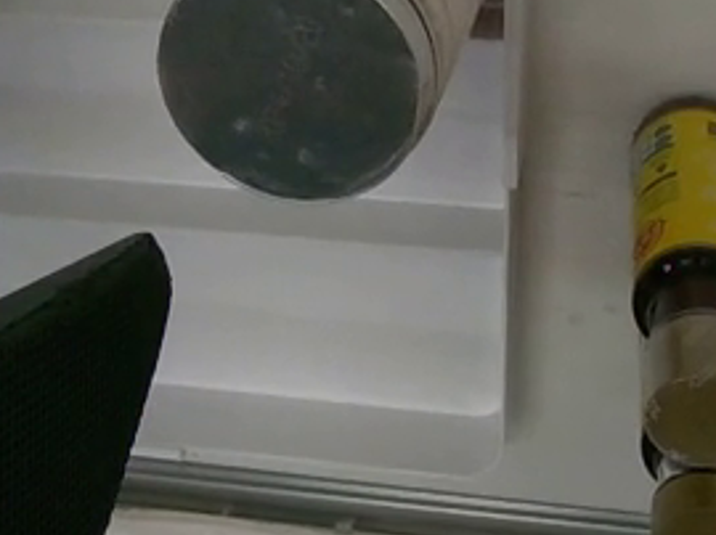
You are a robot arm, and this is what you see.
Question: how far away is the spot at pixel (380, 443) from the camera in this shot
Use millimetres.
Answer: It's 448 mm away.

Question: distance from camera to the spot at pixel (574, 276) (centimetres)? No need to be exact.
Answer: Looks like 40 cm.

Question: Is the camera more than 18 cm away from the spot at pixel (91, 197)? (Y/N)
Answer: Y

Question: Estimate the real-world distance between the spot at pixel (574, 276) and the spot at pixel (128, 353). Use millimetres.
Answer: roughly 284 mm

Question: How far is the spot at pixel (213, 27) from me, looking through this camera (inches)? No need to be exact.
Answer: Around 8 in.

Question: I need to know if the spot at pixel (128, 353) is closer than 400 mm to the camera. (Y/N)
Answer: Y

